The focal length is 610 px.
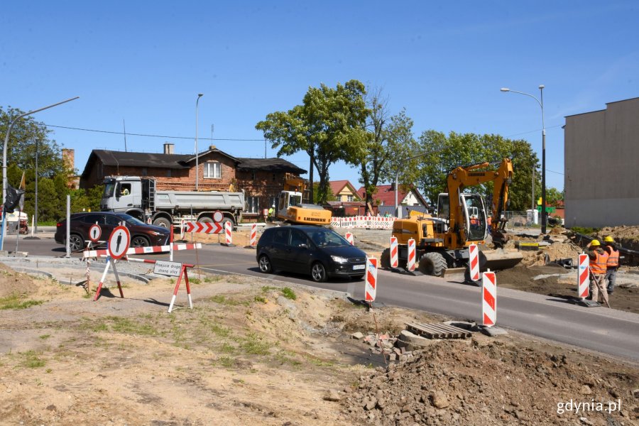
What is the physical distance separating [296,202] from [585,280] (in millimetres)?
30317

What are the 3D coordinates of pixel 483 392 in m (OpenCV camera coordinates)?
(1.73, 1.89, 6.42)

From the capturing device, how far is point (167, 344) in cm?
851

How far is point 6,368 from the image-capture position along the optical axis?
6.52 m

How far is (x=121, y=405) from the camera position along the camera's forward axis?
5520mm

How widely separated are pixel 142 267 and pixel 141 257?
20.5ft

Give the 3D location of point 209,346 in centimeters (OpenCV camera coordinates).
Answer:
(-156, 189, 864)

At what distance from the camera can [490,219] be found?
20.0 meters

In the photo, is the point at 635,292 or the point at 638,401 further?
the point at 635,292

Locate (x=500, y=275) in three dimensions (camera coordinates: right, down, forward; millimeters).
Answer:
(5480, 1898, 18438)

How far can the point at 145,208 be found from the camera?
33969mm

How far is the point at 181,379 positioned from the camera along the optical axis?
663 centimetres

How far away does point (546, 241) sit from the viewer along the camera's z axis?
28719 mm

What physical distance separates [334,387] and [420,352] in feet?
6.00

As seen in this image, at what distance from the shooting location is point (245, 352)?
848cm

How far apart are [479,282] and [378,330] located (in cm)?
651

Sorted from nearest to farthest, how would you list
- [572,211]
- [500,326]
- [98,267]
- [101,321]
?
[101,321], [500,326], [98,267], [572,211]

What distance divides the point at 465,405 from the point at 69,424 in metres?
3.71

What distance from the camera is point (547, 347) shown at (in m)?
10.0

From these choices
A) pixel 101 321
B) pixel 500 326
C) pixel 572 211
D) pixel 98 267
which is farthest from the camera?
pixel 572 211

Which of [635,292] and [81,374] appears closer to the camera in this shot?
[81,374]

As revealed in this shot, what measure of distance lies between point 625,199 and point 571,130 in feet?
23.7

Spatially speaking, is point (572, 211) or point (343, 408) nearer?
point (343, 408)
